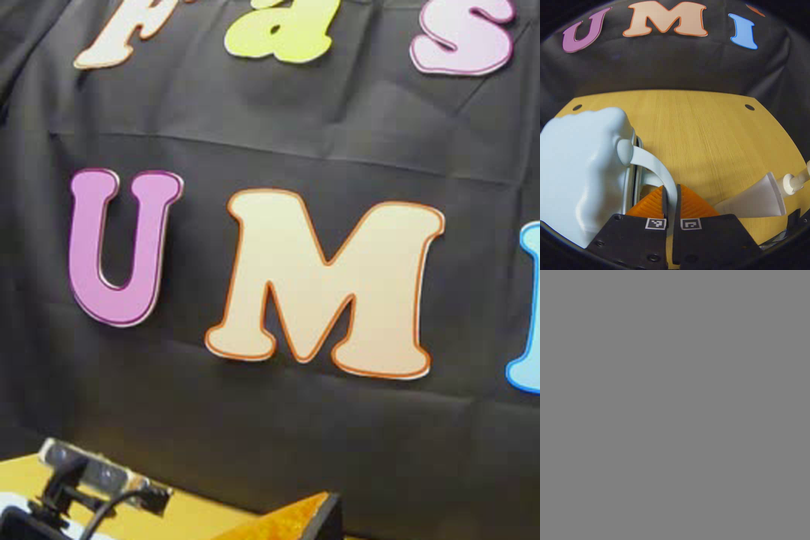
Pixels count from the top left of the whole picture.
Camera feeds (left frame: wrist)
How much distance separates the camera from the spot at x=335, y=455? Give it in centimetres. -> The camera is 77.1 cm from the spot at x=335, y=455.
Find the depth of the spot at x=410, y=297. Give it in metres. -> That's 0.763 m.
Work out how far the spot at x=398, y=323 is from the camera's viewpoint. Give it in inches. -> Estimated at 29.9 in.
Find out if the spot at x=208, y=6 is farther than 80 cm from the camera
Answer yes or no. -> Yes.
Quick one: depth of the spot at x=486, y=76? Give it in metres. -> Looks like 0.816 m.
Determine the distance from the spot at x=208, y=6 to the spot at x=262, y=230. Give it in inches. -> Close to 27.4 in.
